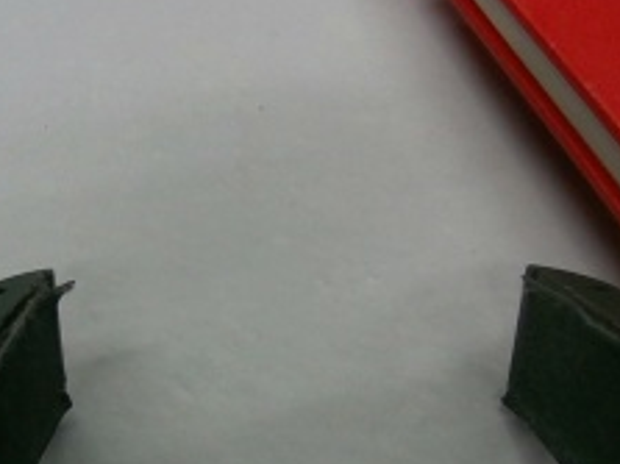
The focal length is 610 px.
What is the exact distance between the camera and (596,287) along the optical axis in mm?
86

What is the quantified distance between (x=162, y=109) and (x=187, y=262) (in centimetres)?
3.9

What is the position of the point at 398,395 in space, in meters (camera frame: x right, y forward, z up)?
(0.015, 0.107, -0.029)

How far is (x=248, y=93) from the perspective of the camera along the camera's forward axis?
138 mm

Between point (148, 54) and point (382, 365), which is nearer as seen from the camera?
point (382, 365)

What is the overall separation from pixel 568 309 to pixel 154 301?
7.0 cm

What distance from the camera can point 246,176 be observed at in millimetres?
127

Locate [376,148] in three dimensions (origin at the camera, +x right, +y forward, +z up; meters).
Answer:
(0.014, 0.133, 0.018)

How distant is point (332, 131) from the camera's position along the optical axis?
0.134 metres

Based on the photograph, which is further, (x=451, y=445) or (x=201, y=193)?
(x=201, y=193)

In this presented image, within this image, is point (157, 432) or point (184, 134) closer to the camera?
point (157, 432)

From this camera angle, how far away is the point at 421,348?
11.1cm

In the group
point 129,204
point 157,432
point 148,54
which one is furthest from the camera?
point 148,54

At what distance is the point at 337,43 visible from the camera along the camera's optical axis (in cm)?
14.8

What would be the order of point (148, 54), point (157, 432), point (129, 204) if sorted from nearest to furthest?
1. point (157, 432)
2. point (129, 204)
3. point (148, 54)

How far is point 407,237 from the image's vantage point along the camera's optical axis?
0.123 meters

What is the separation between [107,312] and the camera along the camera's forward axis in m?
0.110

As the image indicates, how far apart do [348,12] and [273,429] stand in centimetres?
10.3

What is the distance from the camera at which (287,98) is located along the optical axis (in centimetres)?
13.8

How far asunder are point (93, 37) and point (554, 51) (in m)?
0.102

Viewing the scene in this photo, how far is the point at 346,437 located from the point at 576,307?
4.4 centimetres

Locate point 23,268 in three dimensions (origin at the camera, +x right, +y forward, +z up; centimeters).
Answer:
(-5.6, 11.3, -0.7)

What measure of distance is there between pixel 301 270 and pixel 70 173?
0.176 ft
